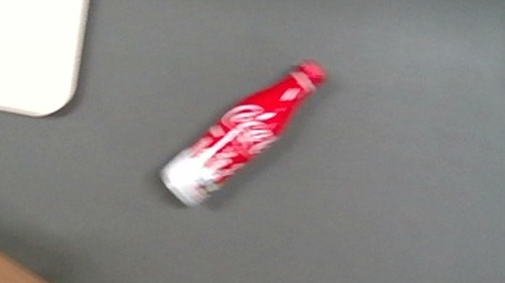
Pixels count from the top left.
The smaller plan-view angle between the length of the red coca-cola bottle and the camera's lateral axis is 41 deg.
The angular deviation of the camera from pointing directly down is 4 deg.
